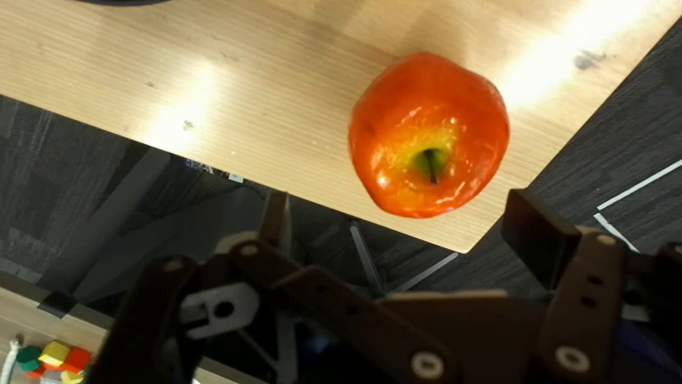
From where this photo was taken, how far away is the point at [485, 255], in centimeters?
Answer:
Around 135.3 centimeters.
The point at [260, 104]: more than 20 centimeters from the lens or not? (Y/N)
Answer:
Y
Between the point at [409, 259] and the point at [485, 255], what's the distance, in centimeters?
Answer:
Looks like 25.7 centimeters.
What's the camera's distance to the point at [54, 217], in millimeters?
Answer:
Somewhere near 1421 millimeters.
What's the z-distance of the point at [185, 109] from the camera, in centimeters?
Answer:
Looks like 26.0 centimeters.
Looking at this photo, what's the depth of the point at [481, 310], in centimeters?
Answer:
Somewhere near 9.1 centimeters.
